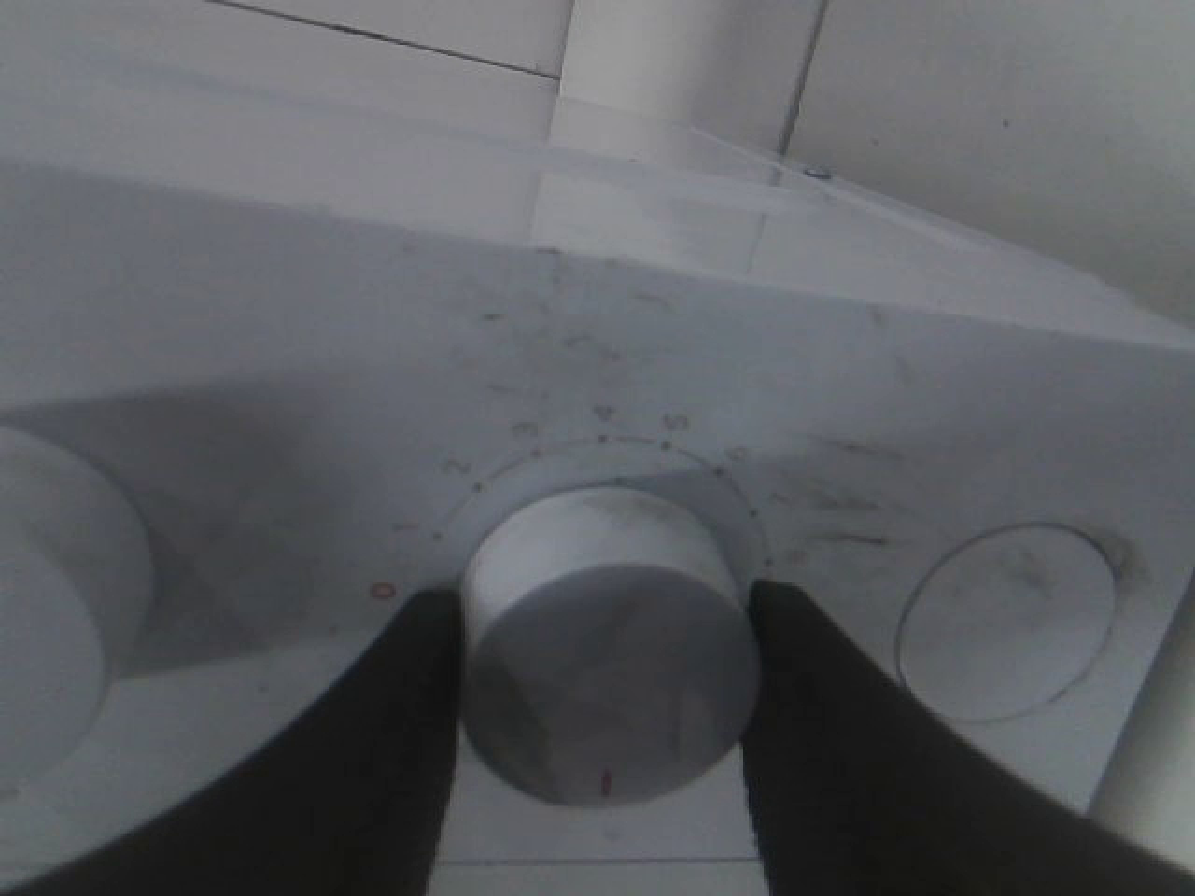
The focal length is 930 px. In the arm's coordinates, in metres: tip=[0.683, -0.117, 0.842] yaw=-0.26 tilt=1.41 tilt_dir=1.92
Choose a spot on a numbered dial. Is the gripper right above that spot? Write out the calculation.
Numbered dial: at (607, 562)
Spot straight below the gripper: (598, 653)
Error right in the image ~ 0.021 m
Error up in the image ~ 0.002 m
Image right, in the arm's axes = (cos(yaw), sin(yaw)) = (cos(-0.26), sin(-0.26)) = (0.966, -0.257)
Image up, in the arm's axes = (-sin(yaw), cos(yaw)) = (0.257, 0.966)
Move = error right * image right + error up * image up = 0.021 * (0.966, -0.257) + 0.002 * (0.257, 0.966) = (0.021, -0.003) m
Target = tip + move = (0.683, -0.117) + (0.021, -0.003) = (0.704, -0.120) m
Distance to move = sqrt(0.021**2 + (-0.003)**2) = 0.021 m
Lined up (within 0.02 m)? 0.021 >= 0.02, so no
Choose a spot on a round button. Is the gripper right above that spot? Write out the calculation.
Round button: at (1020, 626)
Spot straight below the gripper: (598, 653)
Error right in the image ~ 0.003 m
Error up in the image ~ 0.009 m
Image right, in the arm's axes = (cos(yaw), sin(yaw)) = (cos(-0.26), sin(-0.26)) = (0.966, -0.257)
Image up, in the arm's axes = (-sin(yaw), cos(yaw)) = (0.257, 0.966)
Move = error right * image right + error up * image up = 0.003 * (0.966, -0.257) + 0.009 * (0.257, 0.966) = (0.005, 0.008) m
Target = tip + move = (0.683, -0.117) + (0.005, 0.008) = (0.688, -0.109) m
Distance to move = sqrt(0.005**2 + 0.008**2) = 0.009 m
Lined up (within 0.02 m)? 0.009 < 0.02, so yes
